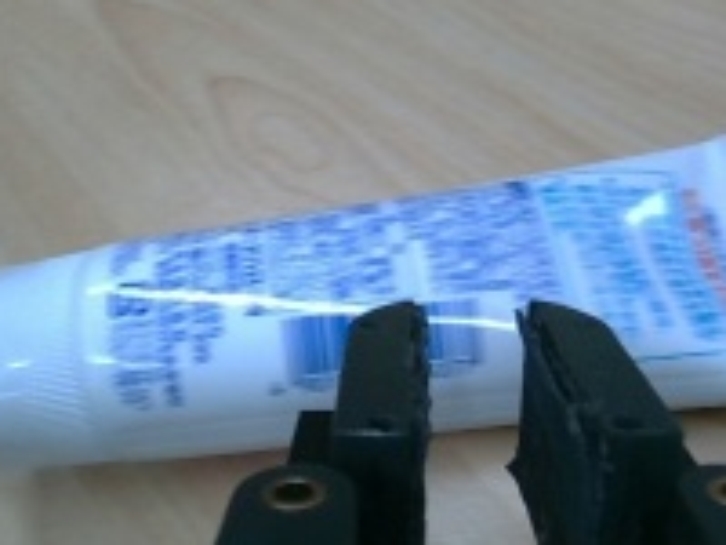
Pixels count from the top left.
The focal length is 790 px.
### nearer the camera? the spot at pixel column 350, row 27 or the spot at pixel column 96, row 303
spot at pixel column 96, row 303

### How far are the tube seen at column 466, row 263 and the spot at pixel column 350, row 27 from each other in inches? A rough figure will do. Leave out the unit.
4

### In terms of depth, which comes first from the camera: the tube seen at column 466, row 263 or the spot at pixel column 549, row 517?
spot at pixel column 549, row 517

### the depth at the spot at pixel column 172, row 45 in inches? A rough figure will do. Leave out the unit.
9

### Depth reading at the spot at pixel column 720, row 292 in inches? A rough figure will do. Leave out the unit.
6

